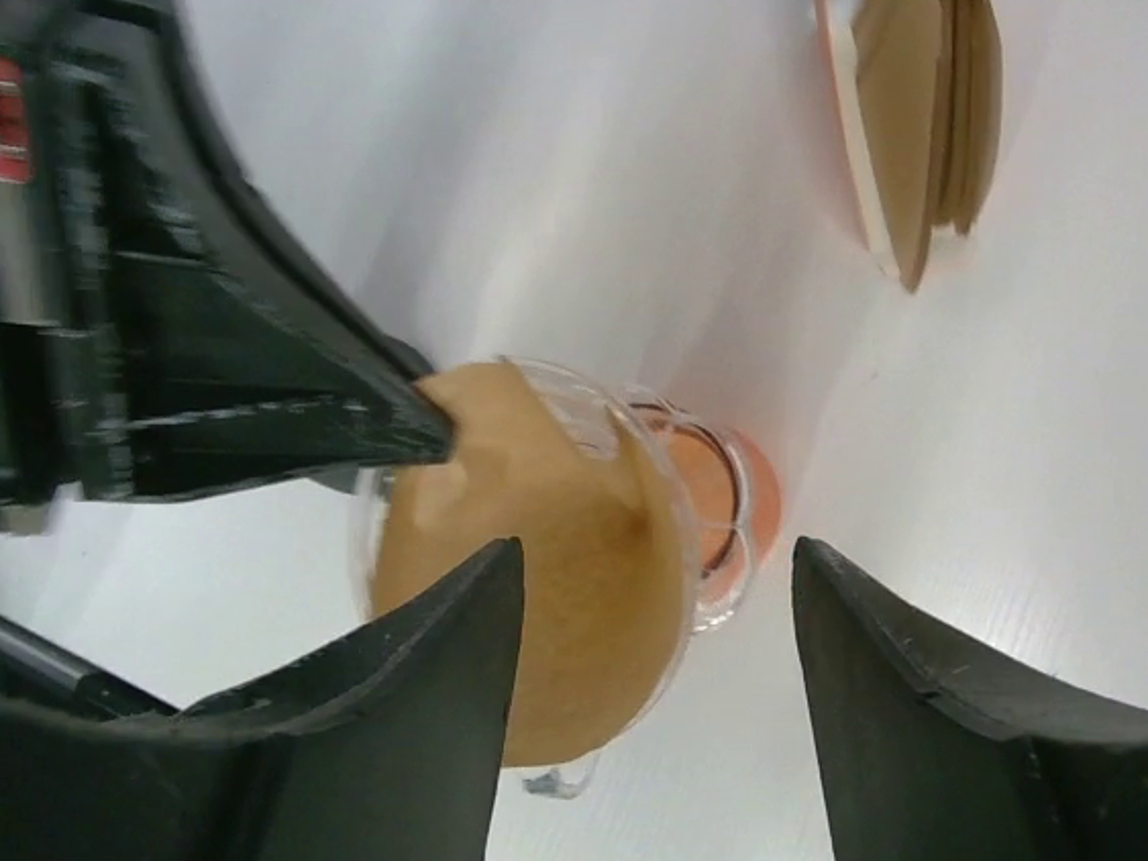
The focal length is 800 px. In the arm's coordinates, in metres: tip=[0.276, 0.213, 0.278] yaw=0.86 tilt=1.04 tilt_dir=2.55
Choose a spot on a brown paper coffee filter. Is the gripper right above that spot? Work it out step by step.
Brown paper coffee filter: pixel (596, 527)
Going straight down, the gripper lands at: (767, 567)
Error right in the image ≈ -0.035 m
Error up in the image ≈ 0.011 m
Image right, in the arm's axes = (cos(yaw), sin(yaw)) = (cos(0.86), sin(0.86)) = (0.652, 0.758)
Image up, in the arm's axes = (-sin(yaw), cos(yaw)) = (-0.758, 0.652)
Move = error right × image right + error up × image up = -0.035 × (0.652, 0.758) + 0.011 × (-0.758, 0.652) = (-0.031, -0.019) m
Target = tip + move = (0.276, 0.213) + (-0.031, -0.019) = (0.245, 0.194) m
Length of the move = √((-0.031)² + (-0.019)²) = 0.036 m
Lined up (within 0.02 m)? 0.036 ≥ 0.02, so no
